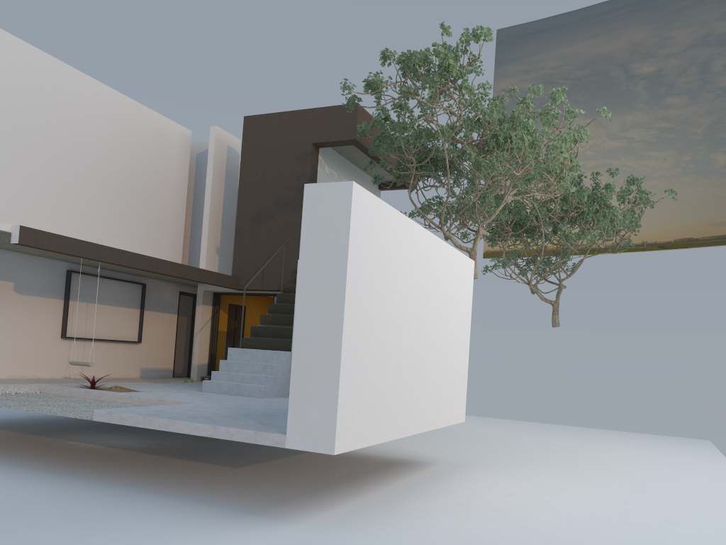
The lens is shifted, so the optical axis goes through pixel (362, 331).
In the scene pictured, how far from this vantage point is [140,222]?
13.4 metres

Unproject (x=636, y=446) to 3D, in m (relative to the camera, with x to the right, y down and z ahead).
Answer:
(5.69, 2.39, 13.03)

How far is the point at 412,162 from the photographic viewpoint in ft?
37.4

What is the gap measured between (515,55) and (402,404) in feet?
68.8

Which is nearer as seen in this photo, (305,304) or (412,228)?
(305,304)

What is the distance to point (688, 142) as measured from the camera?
64.4ft

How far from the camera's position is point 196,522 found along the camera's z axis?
17.3 feet

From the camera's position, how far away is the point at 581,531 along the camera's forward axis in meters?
5.84

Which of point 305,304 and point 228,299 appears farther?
point 228,299

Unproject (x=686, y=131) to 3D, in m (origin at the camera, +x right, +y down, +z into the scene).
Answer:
(10.18, -6.29, 19.70)

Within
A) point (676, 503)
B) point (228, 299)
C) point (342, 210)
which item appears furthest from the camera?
point (228, 299)

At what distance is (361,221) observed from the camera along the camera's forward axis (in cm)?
560

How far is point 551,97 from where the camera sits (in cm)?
1017

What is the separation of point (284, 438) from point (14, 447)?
15.5 ft

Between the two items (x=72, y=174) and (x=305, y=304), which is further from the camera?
(x=72, y=174)

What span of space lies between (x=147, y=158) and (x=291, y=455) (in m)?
7.98

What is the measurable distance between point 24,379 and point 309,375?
7692 millimetres

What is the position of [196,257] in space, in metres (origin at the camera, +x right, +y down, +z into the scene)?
(-4.06, -1.82, 15.27)

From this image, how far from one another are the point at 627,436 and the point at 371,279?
11.6 meters

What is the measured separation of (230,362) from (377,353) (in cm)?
481

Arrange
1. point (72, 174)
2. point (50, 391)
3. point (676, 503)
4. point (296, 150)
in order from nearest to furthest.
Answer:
point (676, 503), point (50, 391), point (72, 174), point (296, 150)

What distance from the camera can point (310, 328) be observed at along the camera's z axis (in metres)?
5.50

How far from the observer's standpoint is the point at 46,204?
1130 cm
